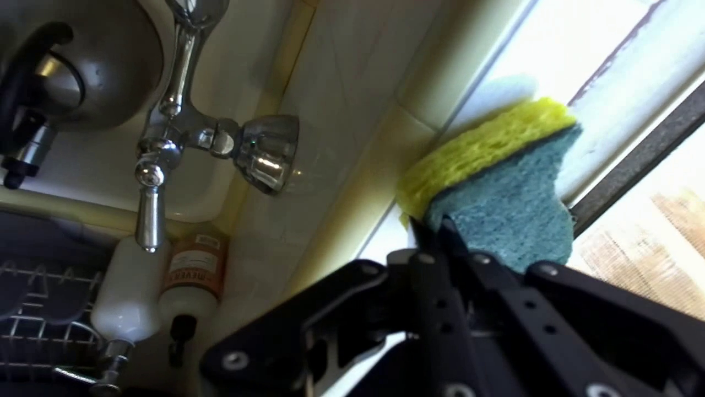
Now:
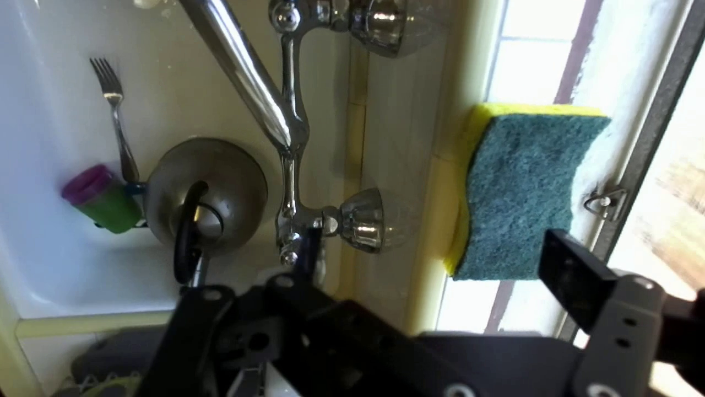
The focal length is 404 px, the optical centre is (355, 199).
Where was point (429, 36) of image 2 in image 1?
out of view
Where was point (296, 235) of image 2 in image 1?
[170, 143]
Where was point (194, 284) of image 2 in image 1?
[25, 160]
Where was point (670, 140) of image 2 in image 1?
[651, 181]
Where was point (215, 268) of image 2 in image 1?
[60, 147]
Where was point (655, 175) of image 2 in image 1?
[615, 213]
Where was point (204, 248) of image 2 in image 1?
[50, 116]
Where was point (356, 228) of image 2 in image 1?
[255, 158]
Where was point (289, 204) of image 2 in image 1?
[173, 98]
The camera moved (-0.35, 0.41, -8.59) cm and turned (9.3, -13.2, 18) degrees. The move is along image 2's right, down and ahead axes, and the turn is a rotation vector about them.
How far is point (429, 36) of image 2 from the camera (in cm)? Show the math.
Same point in image 1: out of view, so can't triangulate
Estimated depth ≈ 25.6 cm
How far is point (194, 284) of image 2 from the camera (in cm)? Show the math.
Same point in image 1: (25, 160)
Lens distortion: small
With the camera's turn undone = (25, 160) rotated by (-9.3, 13.2, -18) degrees = (166, 304)
Parallax in x = 166 − 194 = -28 px
Pixels from centre = 166 − 355 = -189 px
Depth = (focal length × move right − pixels from centre × move ahead) ÷ parallax = (404 × (-0.35) − (-189) × (-8.59)) ÷ (-28) = (-141.4 − 1623.51) ÷ (-28) = -1764.91 ÷ (-28) = 63.0 cm
